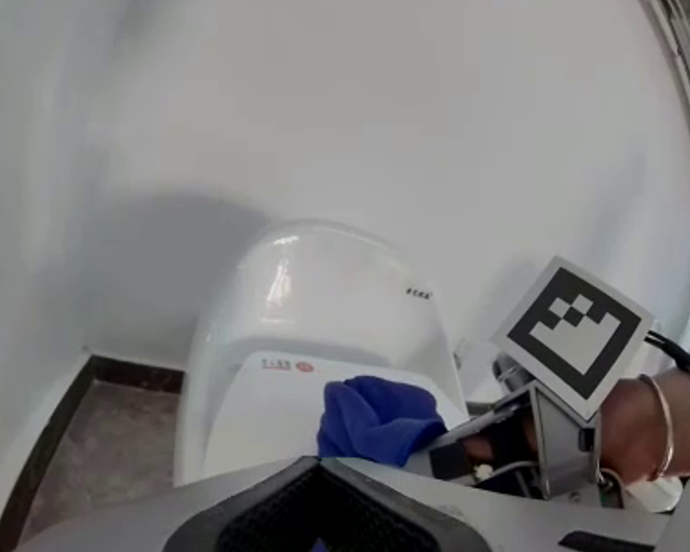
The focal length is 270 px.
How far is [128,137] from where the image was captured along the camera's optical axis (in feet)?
1.576

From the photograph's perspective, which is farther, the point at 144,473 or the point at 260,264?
the point at 144,473

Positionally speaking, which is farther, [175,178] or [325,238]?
[175,178]

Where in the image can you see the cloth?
(378, 416)

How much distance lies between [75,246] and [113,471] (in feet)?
1.824

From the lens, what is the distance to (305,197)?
2.154 ft

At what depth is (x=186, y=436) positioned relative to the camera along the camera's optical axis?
0.658ft

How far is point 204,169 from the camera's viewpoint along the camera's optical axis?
22.13 inches

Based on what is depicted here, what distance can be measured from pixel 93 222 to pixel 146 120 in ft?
0.876

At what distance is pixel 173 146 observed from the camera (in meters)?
0.524

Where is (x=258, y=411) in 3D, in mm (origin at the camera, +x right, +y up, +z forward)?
(-85, -134, 241)

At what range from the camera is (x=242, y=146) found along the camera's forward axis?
0.574 m

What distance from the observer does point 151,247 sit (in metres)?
0.570

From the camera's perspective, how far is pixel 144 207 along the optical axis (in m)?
0.540

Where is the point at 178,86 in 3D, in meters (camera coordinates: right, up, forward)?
(-0.340, 0.429, 0.487)

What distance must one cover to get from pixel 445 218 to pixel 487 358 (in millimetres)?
685

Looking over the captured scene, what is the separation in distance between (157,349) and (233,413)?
23.22 inches
